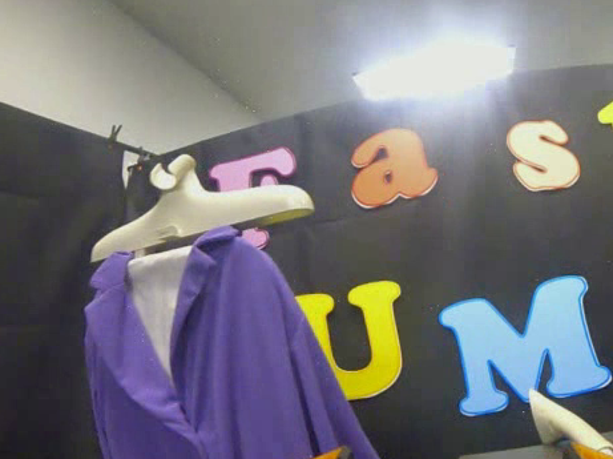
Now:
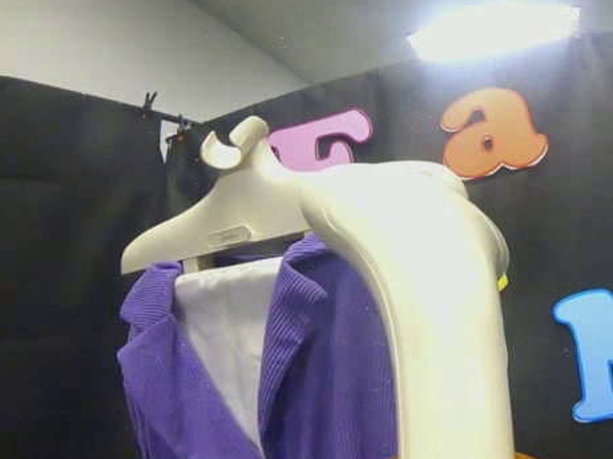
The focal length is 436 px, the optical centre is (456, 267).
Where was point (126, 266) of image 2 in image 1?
[95, 257]
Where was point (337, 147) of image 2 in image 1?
[266, 179]
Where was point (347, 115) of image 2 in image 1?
[276, 152]
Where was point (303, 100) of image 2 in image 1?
[243, 138]
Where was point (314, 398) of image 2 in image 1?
[205, 336]
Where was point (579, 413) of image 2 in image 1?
[465, 407]
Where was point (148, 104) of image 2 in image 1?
[113, 135]
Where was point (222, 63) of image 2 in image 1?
[186, 102]
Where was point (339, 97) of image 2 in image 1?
[271, 137]
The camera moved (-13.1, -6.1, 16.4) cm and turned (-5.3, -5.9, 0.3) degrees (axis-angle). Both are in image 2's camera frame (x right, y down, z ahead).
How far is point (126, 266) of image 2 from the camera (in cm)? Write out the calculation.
Same point in image 1: (95, 257)
Lens distortion: too large to triangulate
Depth ≈ 38.4 cm
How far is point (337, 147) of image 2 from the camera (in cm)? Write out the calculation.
Same point in image 1: (266, 179)
Lens distortion: too large to triangulate
Depth ≈ 89.4 cm
